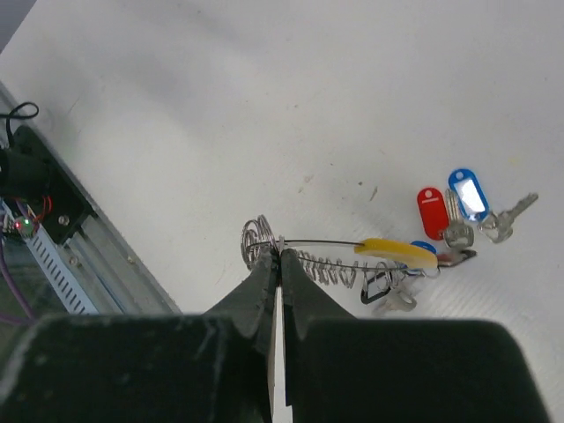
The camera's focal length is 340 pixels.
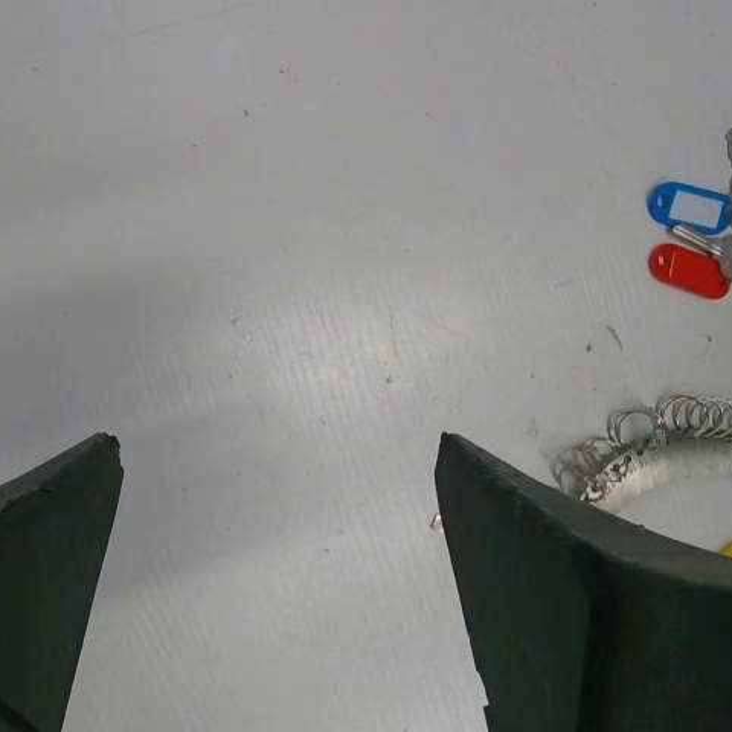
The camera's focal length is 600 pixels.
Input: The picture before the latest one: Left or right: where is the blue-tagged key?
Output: right
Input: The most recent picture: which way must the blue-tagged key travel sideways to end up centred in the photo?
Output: left
